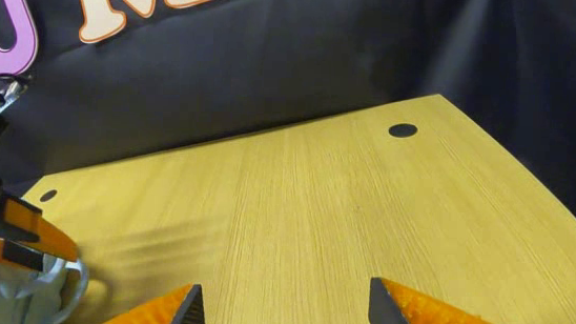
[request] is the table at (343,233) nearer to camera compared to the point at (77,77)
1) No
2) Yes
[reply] 2
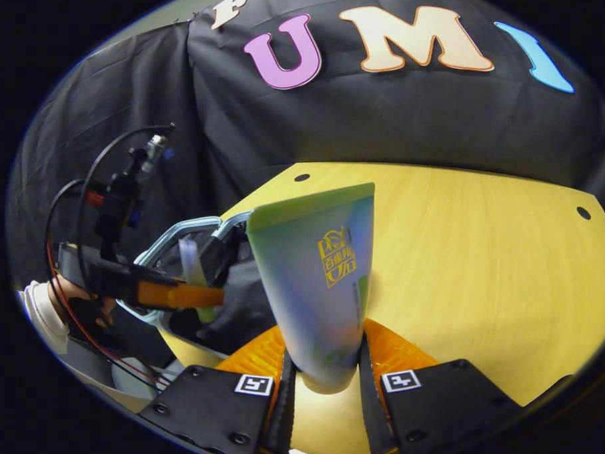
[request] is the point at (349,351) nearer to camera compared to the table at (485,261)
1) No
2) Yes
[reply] 2
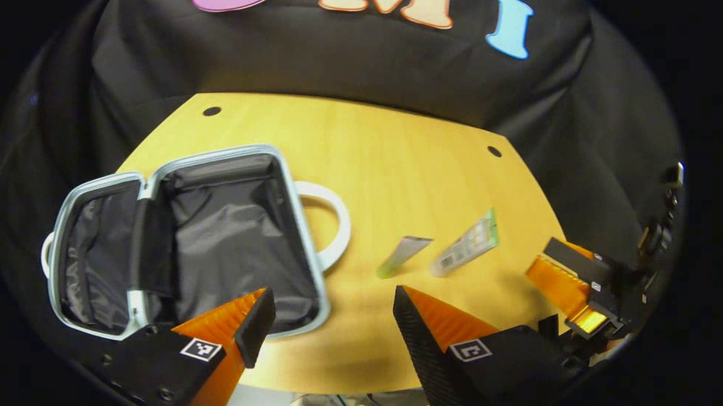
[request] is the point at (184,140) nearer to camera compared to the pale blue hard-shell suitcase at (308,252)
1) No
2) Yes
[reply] 1
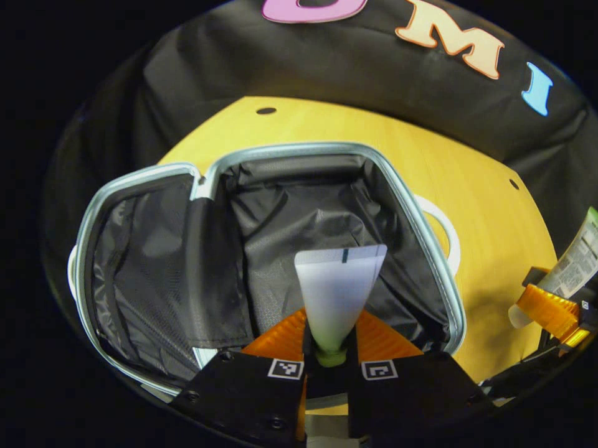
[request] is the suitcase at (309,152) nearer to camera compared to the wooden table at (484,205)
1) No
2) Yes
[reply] 2
